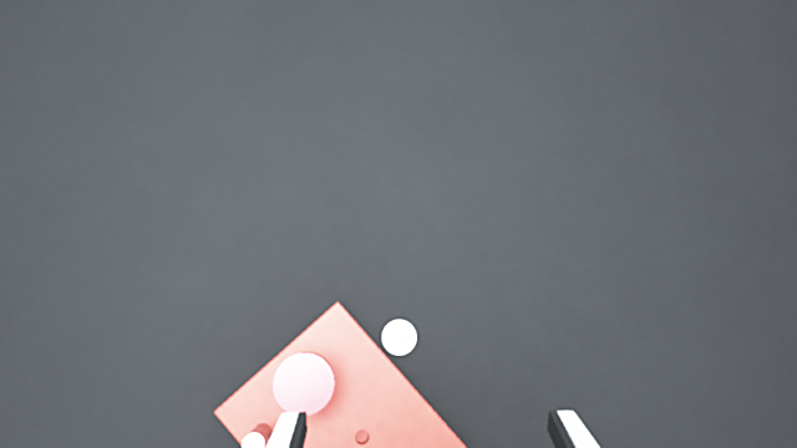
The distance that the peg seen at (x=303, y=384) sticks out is 3.5 centimeters.
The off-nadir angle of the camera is 15°.
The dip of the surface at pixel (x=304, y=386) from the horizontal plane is 0°.
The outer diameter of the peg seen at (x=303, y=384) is 3.3 centimeters.
